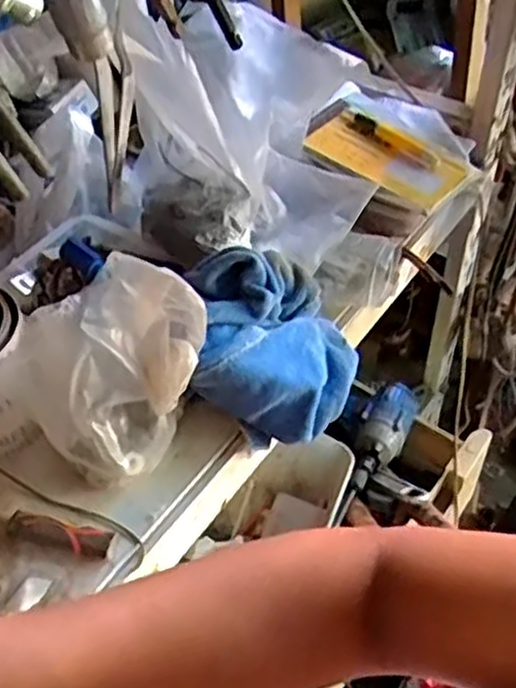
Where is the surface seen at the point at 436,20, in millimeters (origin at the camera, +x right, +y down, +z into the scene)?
(292, -527, 1180)

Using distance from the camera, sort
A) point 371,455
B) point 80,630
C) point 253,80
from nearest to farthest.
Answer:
point 80,630, point 253,80, point 371,455

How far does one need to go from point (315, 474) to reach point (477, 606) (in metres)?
0.513

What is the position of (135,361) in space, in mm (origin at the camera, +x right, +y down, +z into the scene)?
(-87, 12, 524)

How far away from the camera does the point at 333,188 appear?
2.246ft

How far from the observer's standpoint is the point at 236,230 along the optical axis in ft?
2.080

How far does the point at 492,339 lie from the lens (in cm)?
95.8

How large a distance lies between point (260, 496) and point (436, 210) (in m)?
0.370

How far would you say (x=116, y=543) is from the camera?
525 millimetres

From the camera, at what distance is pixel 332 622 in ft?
1.158

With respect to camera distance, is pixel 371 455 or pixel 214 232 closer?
pixel 214 232

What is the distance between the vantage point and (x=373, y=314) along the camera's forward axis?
0.663m

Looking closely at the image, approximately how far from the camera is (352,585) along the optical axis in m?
0.353

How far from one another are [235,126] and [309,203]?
10.9 cm

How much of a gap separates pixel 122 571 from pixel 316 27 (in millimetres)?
983

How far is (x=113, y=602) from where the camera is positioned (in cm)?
35.1

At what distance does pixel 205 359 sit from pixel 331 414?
0.375 feet

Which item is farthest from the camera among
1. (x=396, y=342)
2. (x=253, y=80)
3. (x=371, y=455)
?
(x=396, y=342)

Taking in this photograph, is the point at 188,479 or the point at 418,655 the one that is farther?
the point at 188,479

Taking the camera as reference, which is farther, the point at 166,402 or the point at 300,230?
the point at 300,230

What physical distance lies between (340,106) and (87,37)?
1.783 feet

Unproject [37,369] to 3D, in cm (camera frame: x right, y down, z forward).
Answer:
(-15.3, 1.8, 51.9)

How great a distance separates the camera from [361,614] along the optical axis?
351mm
